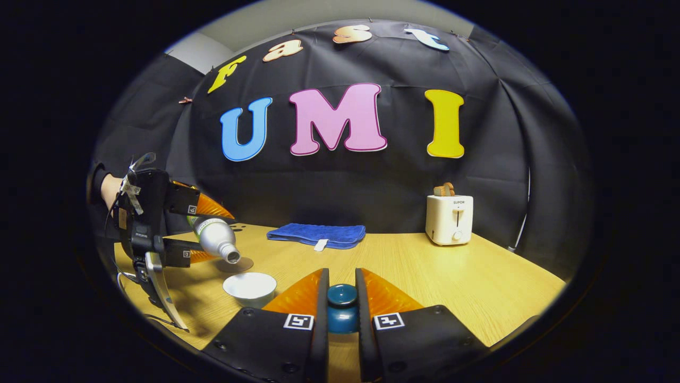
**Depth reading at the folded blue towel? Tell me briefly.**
About 579 mm from the camera.

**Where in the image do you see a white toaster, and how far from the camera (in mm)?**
(449, 218), 410 mm

